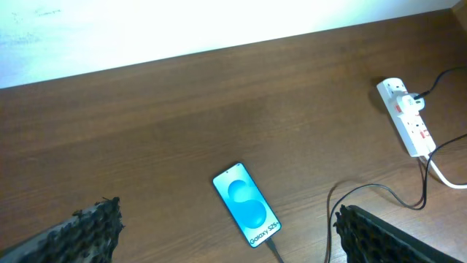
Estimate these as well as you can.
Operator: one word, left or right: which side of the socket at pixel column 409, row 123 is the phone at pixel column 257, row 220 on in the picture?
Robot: Left.
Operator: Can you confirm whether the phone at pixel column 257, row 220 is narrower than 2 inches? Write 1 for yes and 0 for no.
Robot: 0
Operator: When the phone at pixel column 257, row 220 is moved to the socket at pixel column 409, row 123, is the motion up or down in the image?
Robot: Up.
